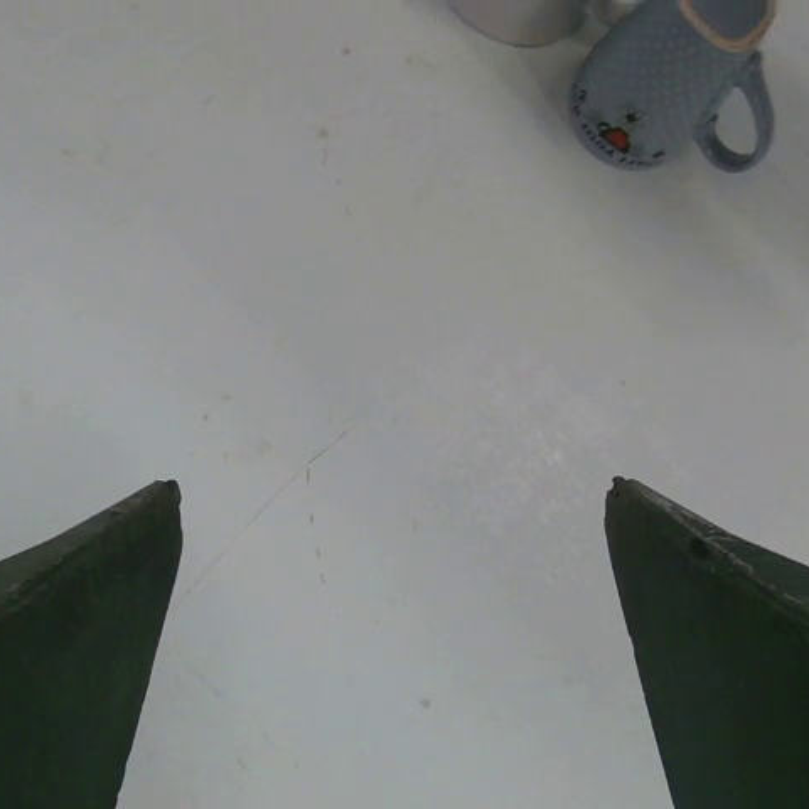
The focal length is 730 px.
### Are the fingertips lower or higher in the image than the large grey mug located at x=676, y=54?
lower

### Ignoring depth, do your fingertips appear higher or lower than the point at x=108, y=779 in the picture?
higher

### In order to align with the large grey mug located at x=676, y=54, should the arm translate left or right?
right

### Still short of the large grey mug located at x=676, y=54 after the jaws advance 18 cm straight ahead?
yes

